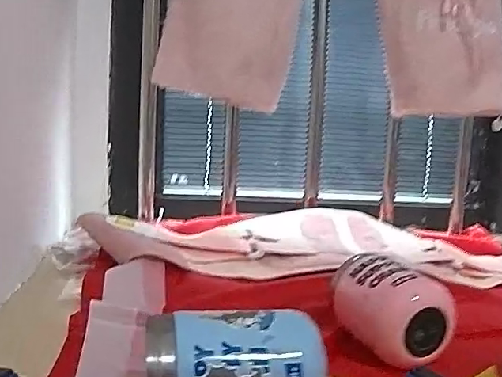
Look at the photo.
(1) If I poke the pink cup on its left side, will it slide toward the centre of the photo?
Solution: no
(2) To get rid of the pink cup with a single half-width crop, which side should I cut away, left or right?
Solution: right
